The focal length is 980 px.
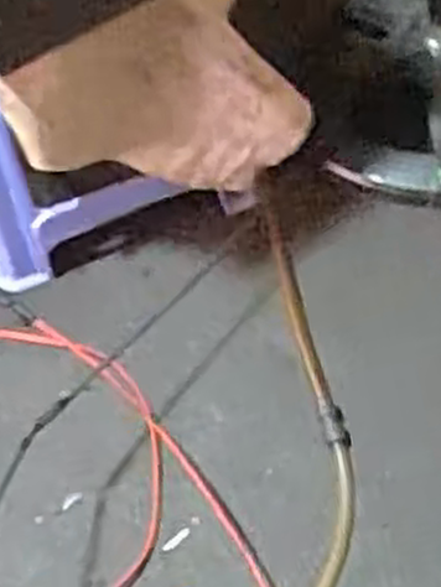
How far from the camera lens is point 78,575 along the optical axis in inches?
32.15

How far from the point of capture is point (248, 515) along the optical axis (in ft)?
2.77

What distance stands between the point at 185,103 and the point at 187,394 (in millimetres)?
271

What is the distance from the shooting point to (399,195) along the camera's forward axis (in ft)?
3.30

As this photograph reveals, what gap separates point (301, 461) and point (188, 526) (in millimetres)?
115

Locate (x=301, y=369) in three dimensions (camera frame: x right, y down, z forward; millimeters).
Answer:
(75, 70, 900)

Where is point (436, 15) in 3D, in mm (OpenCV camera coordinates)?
(243, -313, 1079)

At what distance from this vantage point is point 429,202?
3.300 feet

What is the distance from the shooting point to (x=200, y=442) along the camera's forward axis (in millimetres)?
887

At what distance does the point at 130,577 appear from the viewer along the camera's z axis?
2.650 feet

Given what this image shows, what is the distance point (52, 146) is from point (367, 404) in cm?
44.0

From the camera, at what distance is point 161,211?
1.00 metres

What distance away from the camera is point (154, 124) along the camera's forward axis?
930 mm

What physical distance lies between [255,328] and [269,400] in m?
0.07

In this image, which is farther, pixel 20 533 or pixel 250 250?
pixel 250 250

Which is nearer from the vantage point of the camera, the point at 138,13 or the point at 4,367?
the point at 138,13

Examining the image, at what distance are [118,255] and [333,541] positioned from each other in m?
0.37

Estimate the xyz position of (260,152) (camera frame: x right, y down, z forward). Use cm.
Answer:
(4.1, -13.9, 96.9)

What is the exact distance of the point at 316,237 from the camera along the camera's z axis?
103.0 centimetres

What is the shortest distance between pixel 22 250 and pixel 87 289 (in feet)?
0.24
